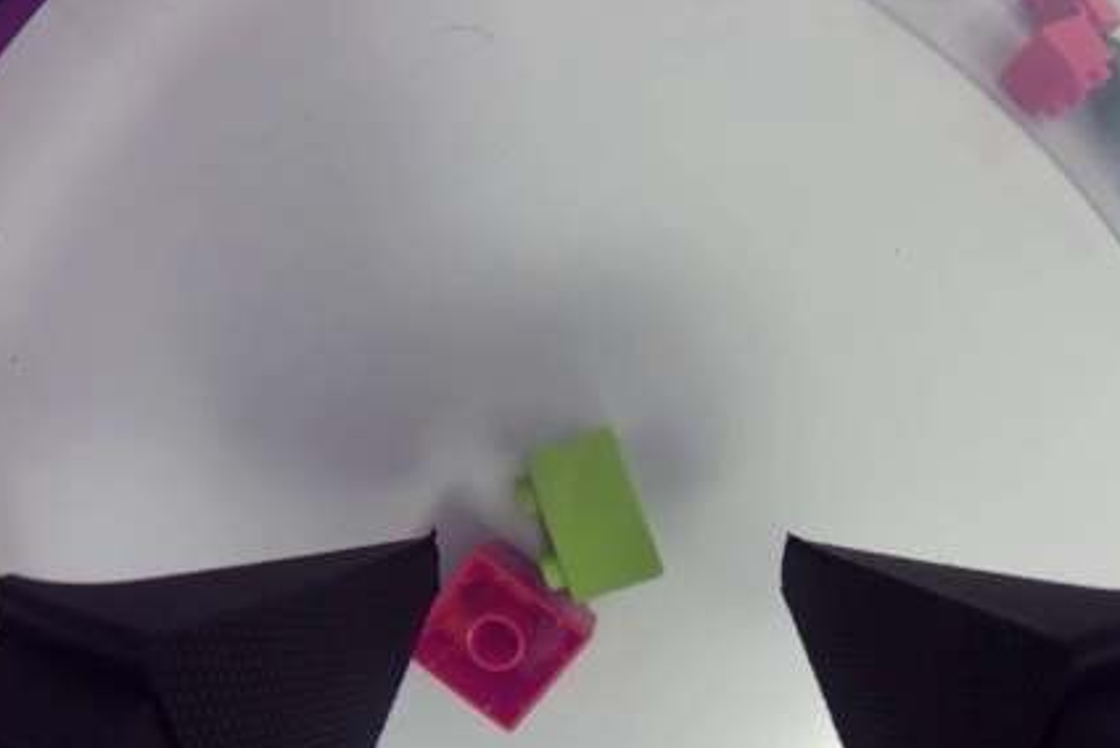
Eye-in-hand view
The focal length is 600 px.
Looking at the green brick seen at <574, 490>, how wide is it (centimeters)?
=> About 1.9 centimeters
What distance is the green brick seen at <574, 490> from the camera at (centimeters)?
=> About 11.7 centimeters
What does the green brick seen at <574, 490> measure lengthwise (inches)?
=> About 1.2 inches
